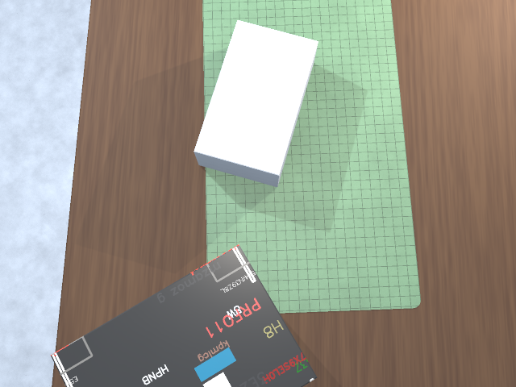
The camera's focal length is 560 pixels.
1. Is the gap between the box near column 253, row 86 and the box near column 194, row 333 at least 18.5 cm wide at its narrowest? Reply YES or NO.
NO
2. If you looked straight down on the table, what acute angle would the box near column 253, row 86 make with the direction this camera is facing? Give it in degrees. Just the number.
16
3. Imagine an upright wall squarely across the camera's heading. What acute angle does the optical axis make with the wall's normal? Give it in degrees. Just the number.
77
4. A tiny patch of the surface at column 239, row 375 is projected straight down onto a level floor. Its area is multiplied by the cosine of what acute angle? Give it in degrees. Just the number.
0
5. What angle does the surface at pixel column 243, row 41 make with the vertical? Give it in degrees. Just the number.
90
